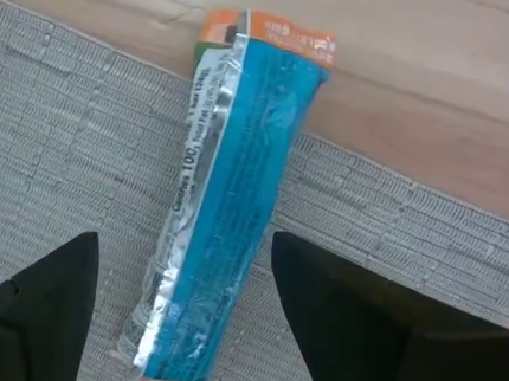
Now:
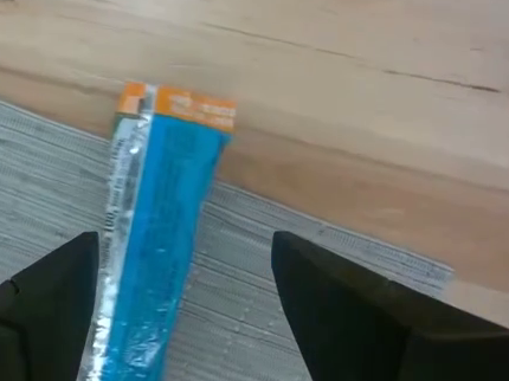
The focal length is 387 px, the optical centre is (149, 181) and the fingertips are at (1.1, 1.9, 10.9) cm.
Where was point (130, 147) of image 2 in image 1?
[218, 76]
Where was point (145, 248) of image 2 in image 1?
[225, 192]
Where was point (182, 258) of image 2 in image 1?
[266, 206]
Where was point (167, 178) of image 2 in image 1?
[261, 113]
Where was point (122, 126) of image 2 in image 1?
[206, 55]
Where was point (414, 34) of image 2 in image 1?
out of view
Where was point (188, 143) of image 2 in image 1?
[284, 76]
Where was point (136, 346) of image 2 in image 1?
[201, 303]
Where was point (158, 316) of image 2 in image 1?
[229, 271]
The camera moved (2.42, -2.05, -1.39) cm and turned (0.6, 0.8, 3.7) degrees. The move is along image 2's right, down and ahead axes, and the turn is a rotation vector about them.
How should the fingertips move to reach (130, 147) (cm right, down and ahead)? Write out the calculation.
Same point in image 1: (218, 76)
Lens distortion: small
Corrected for the turn = (218, 76) rotated by (-0.6, -0.8, -3.7) degrees = (206, 77)
Parallax in x = 206 − 130 = 76 px
Pixels from centre = 206 − 149 = 57 px
Depth = (focal length × move right − pixels from centre × move ahead) / parallax = (387 × 2.42 − 57 × (-1.39)) / 76 = (936.54 − (-79.23)) / 76 = 1015.77 / 76 = 13.4 cm
Right of the camera = (x − centre x) × depth / focal length = (130 − 149) × 13.4 / 387 = -0.7 cm
Down from the camera = (y − centre y) × depth / focal length = (147 − 181) × 13.4 / 387 = -1.2 cm
From the fingertips = (right, down, depth) − fingertips = (-0.7, -1.2, 13.4) − (1.1, 1.9, 10.9) = (-1.8, -3.1, 2.5) cm
Between the fingers? no
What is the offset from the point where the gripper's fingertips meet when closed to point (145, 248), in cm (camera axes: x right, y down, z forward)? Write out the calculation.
Same point in image 1: (225, 192)
Lens distortion: small
Corrected for the turn = (225, 192) rotated by (-0.6, -0.8, -3.7) degrees = (220, 191)
Parallax in x = 220 − 145 = 75 px
Pixels from centre = 220 − 149 = 71 px
Depth = (focal length × move right − pixels from centre × move ahead) / parallax = (387 × 2.42 − 71 × (-1.39)) / 75 = (936.54 − (-98.69)) / 75 = 1035.23 / 75 = 13.8 cm
Right of the camera = (x − centre x) × depth / focal length = (145 − 149) × 13.8 / 387 = -0.1 cm
Down from the camera = (y − centre y) × depth / focal length = (248 − 181) × 13.8 / 387 = 2.4 cm
From the fingertips = (right, down, depth) − fingertips = (-0.1, 2.4, 13.8) − (1.1, 1.9, 10.9) = (-1.2, 0.5, 2.9) cm
Between the fingers? no
